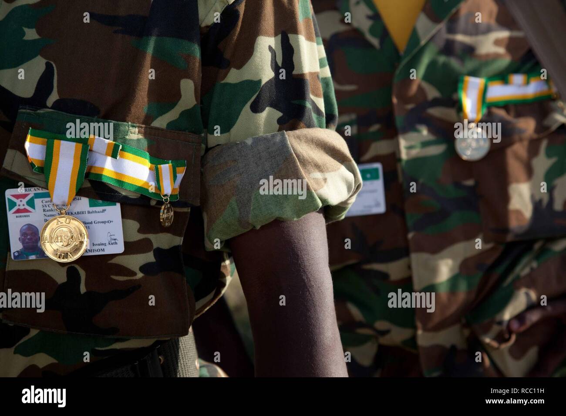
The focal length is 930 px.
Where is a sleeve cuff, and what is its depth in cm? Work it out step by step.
Location: (275, 181)
Endpoints: (201, 201), (352, 161)
Size in pixels = √((352 − 201)² + (201 − 161)²) = 156 px
Actual size ≈ 12.1 cm
Depth = focal length × actual size / size in pixels = 930 × 12.1 / 156 = 72.1 cm
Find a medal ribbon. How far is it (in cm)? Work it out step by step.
Location: (113, 165)
Endpoints: (25, 142), (180, 180)
Size in pixels = √((180 − 25)² + (180 − 142)²) = 160 px
Actual size ≈ 12.6 cm
Depth = focal length × actual size / size in pixels = 930 × 12.6 / 160 = 73.2 cm
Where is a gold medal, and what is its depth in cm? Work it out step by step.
Location: (64, 237)
Endpoints: (54, 203), (69, 261)
Size in pixels = √((69 − 54)² + (261 − 203)²) = 60 px
Actual size ≈ 4.7 cm
Depth = focal length × actual size / size in pixels = 930 × 4.7 / 60 = 72.8 cm
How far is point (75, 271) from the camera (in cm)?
74.4
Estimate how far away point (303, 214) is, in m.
0.715
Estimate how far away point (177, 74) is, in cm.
74.2
